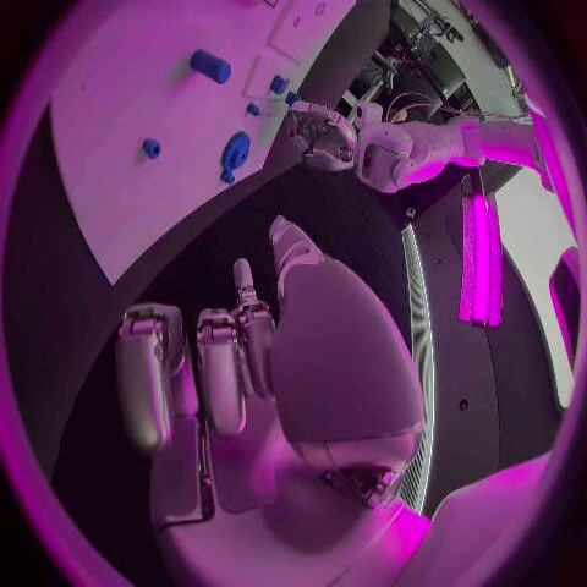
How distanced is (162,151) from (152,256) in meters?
0.150

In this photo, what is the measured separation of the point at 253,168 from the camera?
34.5 cm

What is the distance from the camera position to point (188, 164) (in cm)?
16.5

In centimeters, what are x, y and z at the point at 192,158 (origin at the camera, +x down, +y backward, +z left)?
(-13.9, -16.3, 12.4)

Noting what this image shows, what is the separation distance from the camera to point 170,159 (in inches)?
5.18

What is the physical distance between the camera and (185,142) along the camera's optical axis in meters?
0.134

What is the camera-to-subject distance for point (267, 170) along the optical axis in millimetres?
443

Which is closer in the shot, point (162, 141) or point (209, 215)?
point (162, 141)

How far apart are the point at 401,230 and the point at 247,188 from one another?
262.3 cm

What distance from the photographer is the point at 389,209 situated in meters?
2.107

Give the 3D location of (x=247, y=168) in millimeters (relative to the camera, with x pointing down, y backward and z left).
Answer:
(-223, -320, 92)

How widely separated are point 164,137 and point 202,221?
0.216m

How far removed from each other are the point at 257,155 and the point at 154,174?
25.3cm

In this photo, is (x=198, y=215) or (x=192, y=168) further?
(x=198, y=215)

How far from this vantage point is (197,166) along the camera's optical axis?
183mm

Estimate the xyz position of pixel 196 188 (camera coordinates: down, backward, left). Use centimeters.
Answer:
(-13.0, -21.4, 14.4)

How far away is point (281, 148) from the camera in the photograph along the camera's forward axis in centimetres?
41.5

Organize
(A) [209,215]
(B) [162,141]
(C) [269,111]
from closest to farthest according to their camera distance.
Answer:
(B) [162,141]
(C) [269,111]
(A) [209,215]

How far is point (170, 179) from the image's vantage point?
151mm

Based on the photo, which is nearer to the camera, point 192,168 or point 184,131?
point 184,131

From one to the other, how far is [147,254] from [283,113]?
0.336 meters

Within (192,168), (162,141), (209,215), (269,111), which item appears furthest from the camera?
(209,215)

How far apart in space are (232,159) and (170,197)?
0.114 meters
